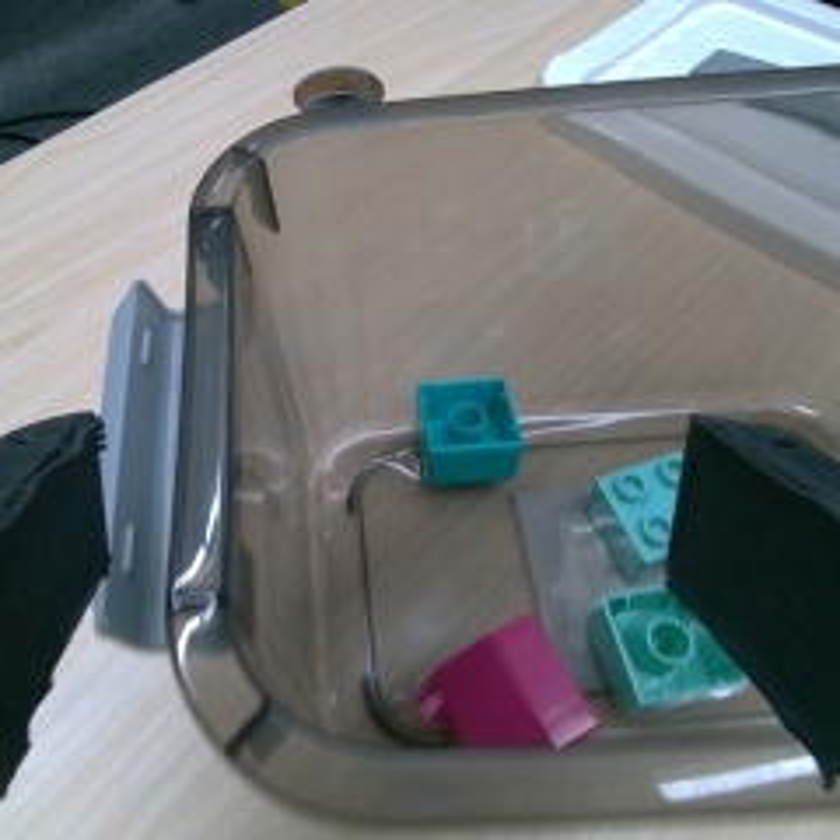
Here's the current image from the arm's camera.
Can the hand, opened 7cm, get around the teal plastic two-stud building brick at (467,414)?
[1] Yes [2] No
[1]

